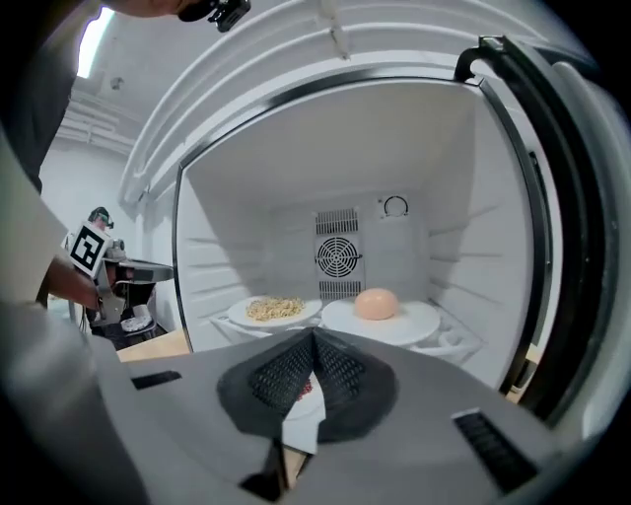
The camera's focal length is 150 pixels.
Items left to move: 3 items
Q: From where this photo was taken, how far away is the spot at (196, 222)?
A: about 19.3 cm
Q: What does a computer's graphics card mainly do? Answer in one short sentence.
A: It processes and produces the images shown on the screen.
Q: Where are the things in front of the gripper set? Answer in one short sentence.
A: They are inside an open white compartment that looks like a small fridge.
Q: whether the noodle plate @ (239, 315) is farther from the viewer than the bun plate @ (414, 321)
A: yes
Q: How far from the camera would you say the spot at (331, 161) is?
A: about 18.8 cm
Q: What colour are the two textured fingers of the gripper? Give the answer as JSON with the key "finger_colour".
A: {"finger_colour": "black"}
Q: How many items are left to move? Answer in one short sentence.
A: There are 3 items left to move.
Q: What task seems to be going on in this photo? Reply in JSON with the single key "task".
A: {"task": "putting food into or taking it out of a fridge-like compartment"}
